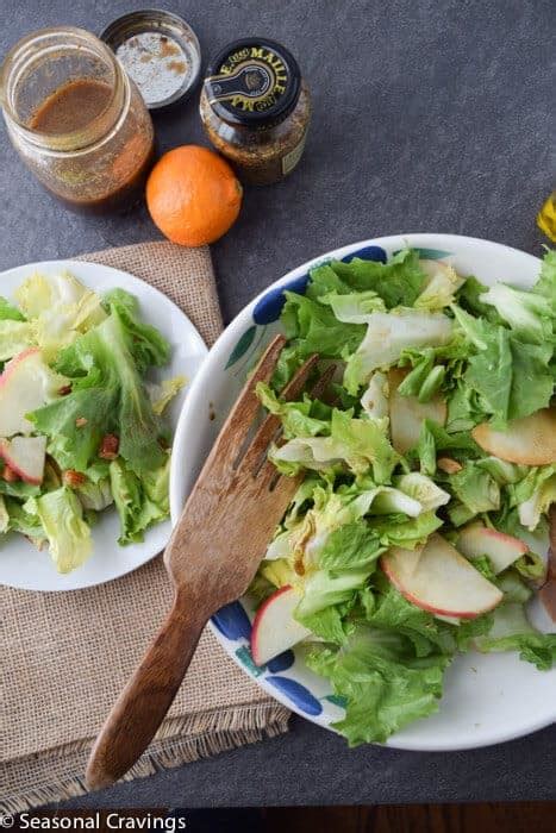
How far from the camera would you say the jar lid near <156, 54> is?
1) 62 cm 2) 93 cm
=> 2
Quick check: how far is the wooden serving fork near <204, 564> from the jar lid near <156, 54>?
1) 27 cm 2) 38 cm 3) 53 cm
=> 2
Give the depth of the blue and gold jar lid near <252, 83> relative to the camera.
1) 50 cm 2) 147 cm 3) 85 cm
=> 3
